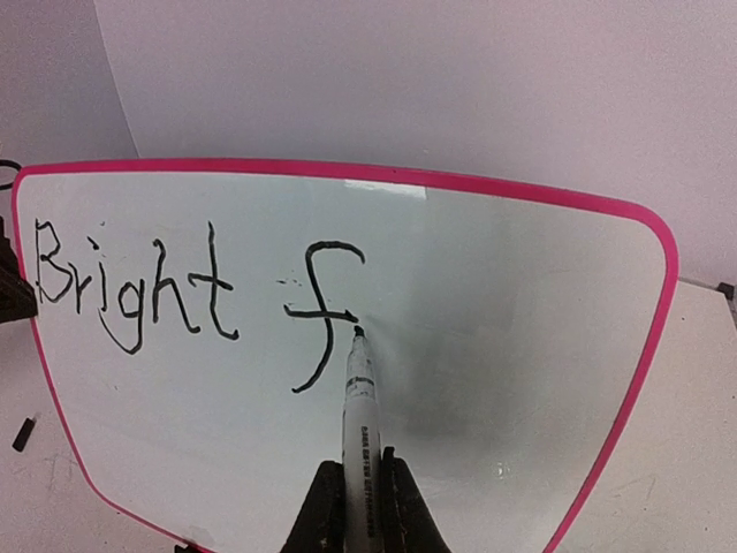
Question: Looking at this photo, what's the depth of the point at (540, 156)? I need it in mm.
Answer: about 458 millimetres

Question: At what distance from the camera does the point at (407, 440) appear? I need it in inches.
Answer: about 6.4 inches

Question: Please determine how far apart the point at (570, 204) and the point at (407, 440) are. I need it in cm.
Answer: about 11.5 centimetres

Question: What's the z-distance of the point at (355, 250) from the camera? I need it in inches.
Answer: about 5.6 inches

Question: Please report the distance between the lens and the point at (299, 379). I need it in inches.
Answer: about 6.4 inches

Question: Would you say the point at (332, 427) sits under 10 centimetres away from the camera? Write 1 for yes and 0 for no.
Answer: 0

